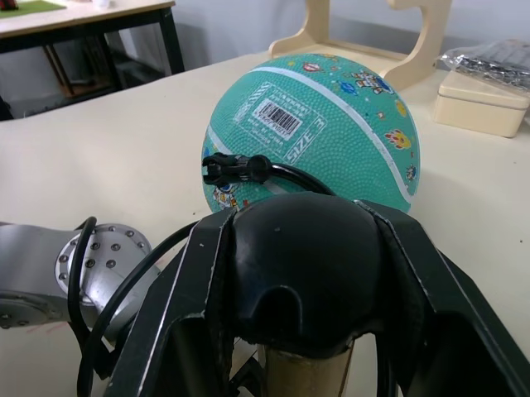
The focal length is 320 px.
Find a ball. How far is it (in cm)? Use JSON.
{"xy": [319, 113], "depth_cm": 21.2}
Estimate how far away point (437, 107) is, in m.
0.490
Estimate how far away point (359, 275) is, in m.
0.064
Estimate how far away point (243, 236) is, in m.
0.071
